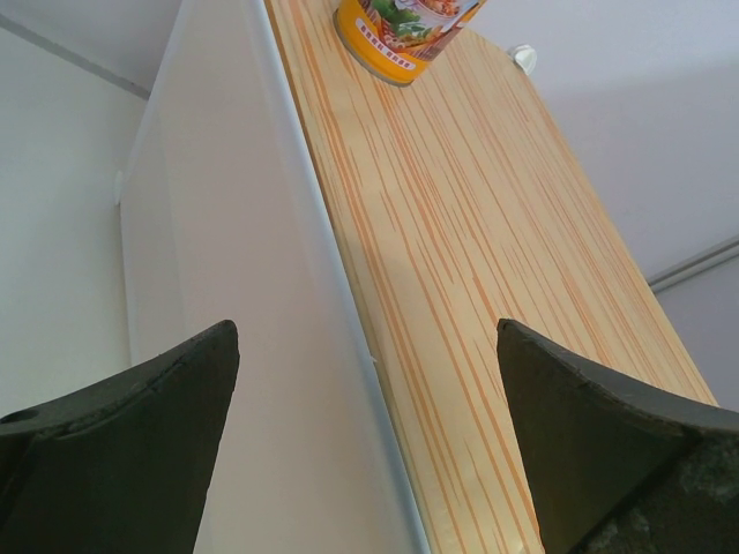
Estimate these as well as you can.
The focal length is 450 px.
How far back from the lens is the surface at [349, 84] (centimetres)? 23.5 centimetres
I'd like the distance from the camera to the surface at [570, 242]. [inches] 11.9 inches
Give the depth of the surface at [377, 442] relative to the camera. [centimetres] 13.5 centimetres
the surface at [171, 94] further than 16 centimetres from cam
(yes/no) yes
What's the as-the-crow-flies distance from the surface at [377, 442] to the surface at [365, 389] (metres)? 0.016 metres
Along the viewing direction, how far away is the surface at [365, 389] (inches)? 5.5 inches
